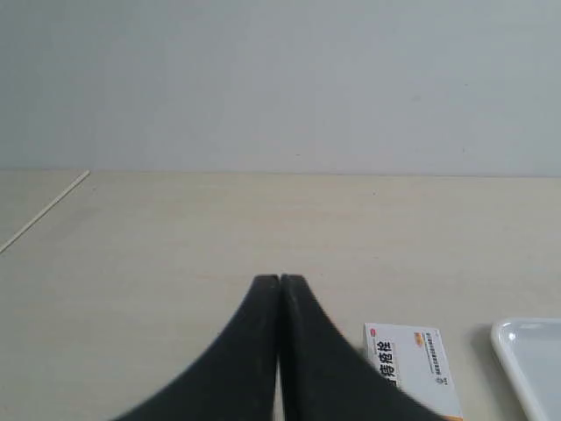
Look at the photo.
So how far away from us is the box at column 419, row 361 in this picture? From the viewpoint of this photo, the box at column 419, row 361 is 344 millimetres away.
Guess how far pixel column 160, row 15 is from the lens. The z-distance from the camera to pixel column 160, row 15 is 636 millimetres.
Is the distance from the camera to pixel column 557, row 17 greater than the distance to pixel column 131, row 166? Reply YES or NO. NO.
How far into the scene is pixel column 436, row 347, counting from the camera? The depth of pixel column 436, row 347 is 356 millimetres.
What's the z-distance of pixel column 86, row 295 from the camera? The camera sees pixel column 86, row 295 at a depth of 474 millimetres.
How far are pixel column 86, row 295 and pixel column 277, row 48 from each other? As the crow flies, pixel column 86, row 295 to pixel column 277, row 48 is 422 millimetres.
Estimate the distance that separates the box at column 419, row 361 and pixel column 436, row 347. The distance of the box at column 419, row 361 from pixel column 436, row 347 is about 22 millimetres.
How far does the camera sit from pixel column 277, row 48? The image puts pixel column 277, row 48 at a depth of 645 millimetres.
